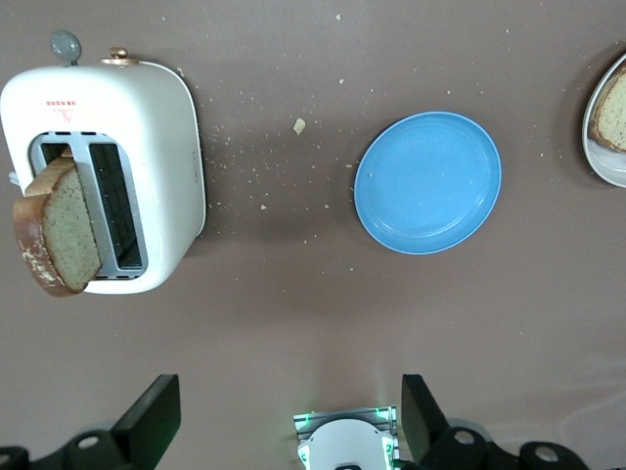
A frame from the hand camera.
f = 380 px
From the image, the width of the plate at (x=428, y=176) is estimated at 199mm.
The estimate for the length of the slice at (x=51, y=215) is 103mm.
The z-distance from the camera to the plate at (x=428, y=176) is 517mm.
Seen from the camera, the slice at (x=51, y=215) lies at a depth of 302mm.
